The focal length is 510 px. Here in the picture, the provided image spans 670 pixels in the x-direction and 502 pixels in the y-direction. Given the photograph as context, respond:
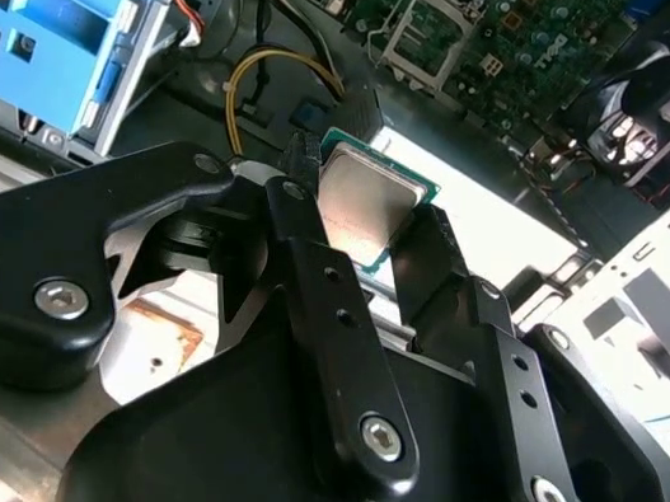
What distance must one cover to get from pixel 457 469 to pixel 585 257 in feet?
0.76

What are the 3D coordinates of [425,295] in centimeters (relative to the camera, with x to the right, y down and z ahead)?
(2.5, 1.2, 14.1)

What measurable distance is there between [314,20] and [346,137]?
0.24 meters

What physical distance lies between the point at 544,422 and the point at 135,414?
65mm

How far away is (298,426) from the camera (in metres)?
0.07

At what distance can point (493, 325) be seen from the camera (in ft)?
0.35

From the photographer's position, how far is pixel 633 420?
0.343ft

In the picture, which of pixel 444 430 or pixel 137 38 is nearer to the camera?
pixel 444 430

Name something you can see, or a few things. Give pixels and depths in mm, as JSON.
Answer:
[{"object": "cpu", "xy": [369, 197], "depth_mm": 155}]

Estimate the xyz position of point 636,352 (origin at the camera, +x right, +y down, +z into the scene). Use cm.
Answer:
(30.8, 10.4, 52.2)

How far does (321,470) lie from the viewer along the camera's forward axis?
2.55 inches

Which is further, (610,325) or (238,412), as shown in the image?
(610,325)

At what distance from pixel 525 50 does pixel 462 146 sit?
10.6cm

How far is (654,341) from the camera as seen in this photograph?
509mm

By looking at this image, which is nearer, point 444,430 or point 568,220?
point 444,430

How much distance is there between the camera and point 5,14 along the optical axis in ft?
0.63

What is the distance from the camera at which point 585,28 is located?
0.34m

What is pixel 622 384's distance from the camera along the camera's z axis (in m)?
0.56
